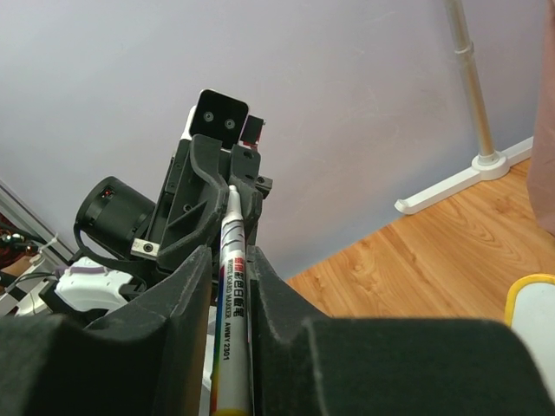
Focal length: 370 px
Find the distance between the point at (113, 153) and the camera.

I'd estimate 63.6 cm.

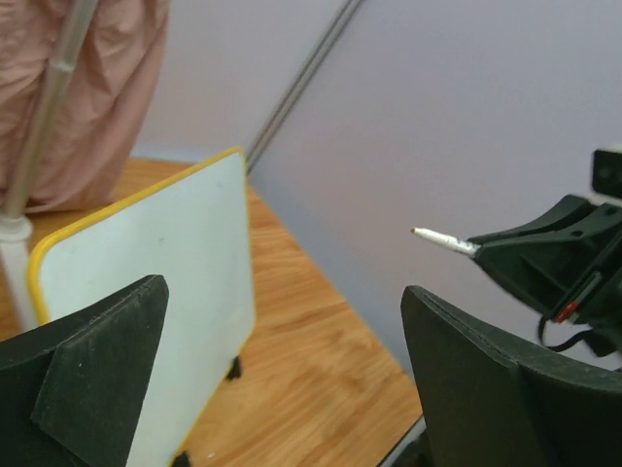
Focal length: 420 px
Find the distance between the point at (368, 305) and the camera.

I'd estimate 95.9 cm.

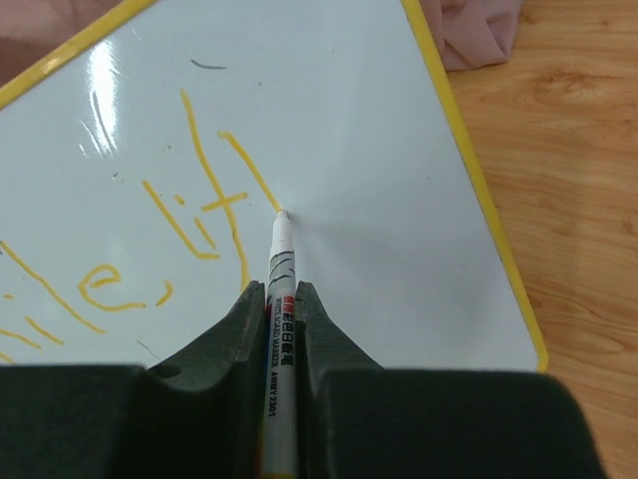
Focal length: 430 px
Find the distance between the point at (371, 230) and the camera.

I'd estimate 20.5 cm.

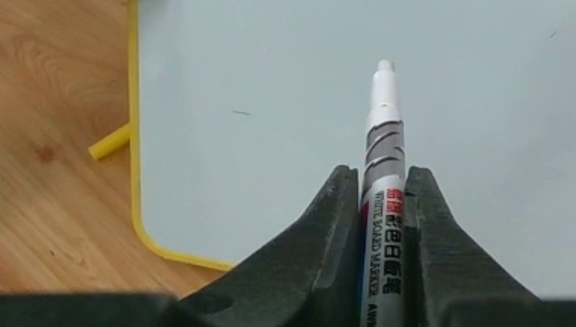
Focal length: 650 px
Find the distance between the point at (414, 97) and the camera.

I'd estimate 34.4 cm.

